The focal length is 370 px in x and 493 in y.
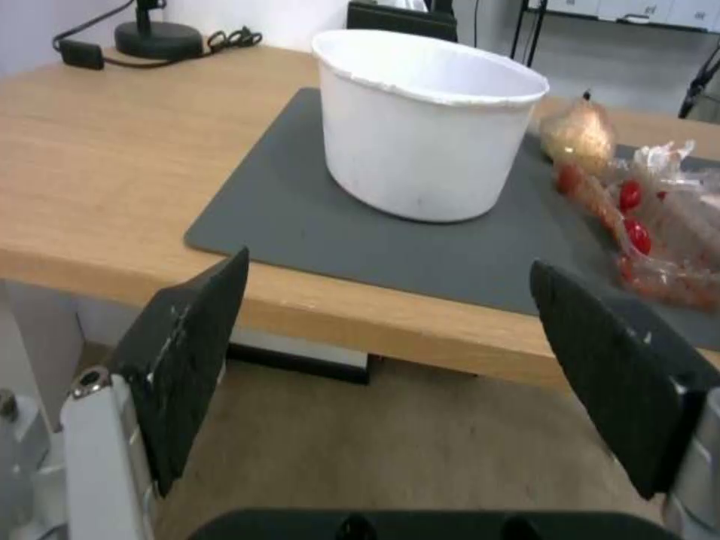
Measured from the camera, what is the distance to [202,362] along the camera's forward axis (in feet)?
0.316

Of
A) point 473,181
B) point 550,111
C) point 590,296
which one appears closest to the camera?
point 590,296

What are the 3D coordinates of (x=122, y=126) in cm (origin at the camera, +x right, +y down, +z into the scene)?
(-27.3, -12.3, 41.6)

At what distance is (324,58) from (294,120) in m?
0.194

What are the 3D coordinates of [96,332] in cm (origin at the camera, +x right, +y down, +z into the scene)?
(-84.3, 15.0, 115.2)

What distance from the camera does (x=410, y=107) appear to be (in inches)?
10.88

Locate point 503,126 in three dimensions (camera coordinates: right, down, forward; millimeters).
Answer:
(116, -88, 299)

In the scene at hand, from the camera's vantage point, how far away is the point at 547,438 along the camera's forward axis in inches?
45.15

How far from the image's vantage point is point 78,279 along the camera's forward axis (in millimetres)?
271

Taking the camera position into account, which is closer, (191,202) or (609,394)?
(609,394)

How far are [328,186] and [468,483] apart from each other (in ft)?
2.947

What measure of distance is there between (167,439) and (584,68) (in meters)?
3.292

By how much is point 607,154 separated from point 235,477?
3.183ft

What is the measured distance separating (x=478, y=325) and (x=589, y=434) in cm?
118.0

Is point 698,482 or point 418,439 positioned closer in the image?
point 698,482

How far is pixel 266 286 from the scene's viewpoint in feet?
0.883

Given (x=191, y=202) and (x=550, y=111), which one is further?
(x=550, y=111)

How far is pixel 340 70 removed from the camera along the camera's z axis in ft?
0.952

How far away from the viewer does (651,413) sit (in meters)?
0.079

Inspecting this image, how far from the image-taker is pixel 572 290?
10.3 centimetres

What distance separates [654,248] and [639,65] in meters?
3.072

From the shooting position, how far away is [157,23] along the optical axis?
2.250 feet

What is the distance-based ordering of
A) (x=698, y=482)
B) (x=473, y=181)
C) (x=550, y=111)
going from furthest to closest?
(x=550, y=111), (x=473, y=181), (x=698, y=482)
